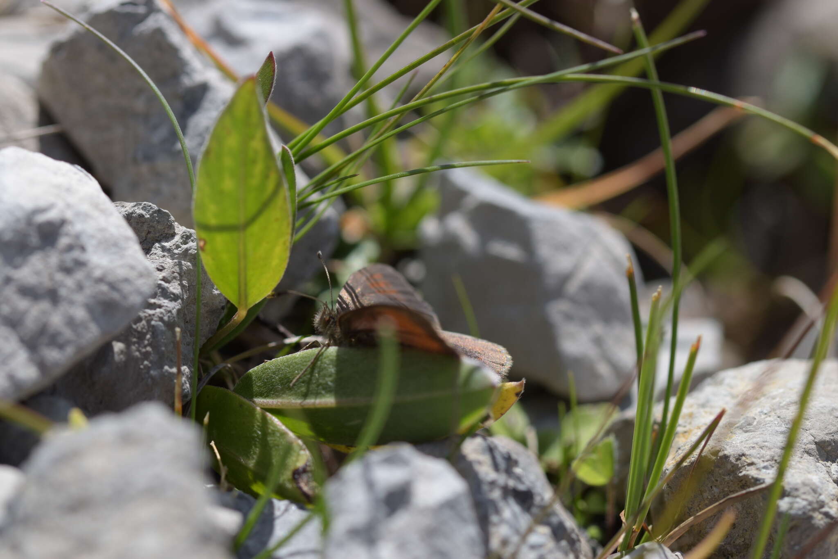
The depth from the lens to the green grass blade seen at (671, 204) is 5.7 in.
